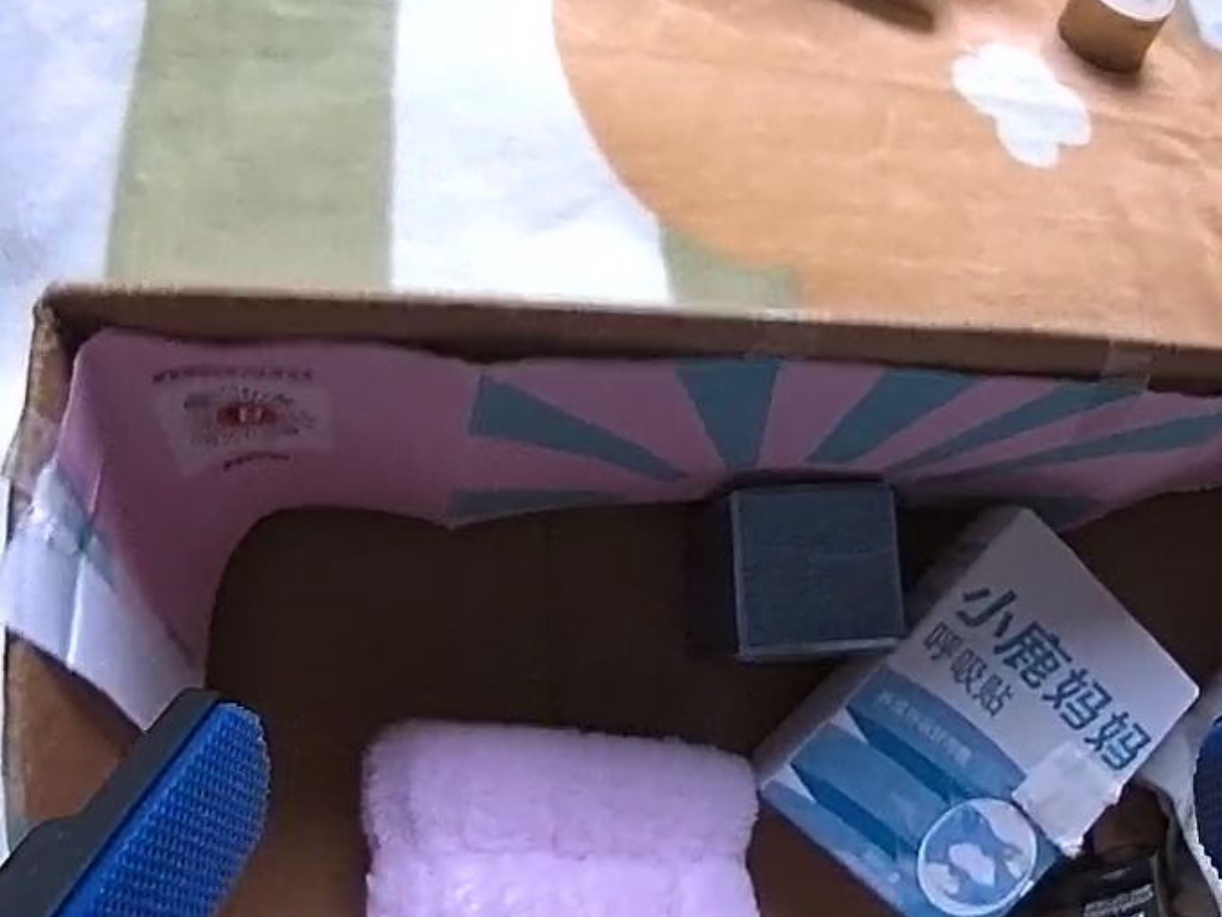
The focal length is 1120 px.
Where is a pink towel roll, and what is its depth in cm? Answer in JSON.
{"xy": [556, 856], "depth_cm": 19.4}
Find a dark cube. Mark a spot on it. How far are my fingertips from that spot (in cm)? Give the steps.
Where the fingertips would meet: at (733, 698), depth ≈ 13.1 cm
Dark cube: at (816, 572), depth ≈ 22.4 cm
Forward = object depth − fingertip depth = 22.4 − 13.1 = 9.3 cm
Right of the fingertips ≈ 1.7 cm
Down from the fingertips ≈ -0.1 cm
Distance = √(forward² + right² + down²) = √(9.3² + 1.7² + (-0.1)²) = 9.5 cm
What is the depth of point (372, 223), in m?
0.256
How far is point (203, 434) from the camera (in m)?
0.173
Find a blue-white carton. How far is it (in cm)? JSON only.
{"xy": [978, 730], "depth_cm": 22.8}
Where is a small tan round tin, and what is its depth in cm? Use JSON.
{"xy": [1116, 11], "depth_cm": 32.7}
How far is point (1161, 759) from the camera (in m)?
0.258
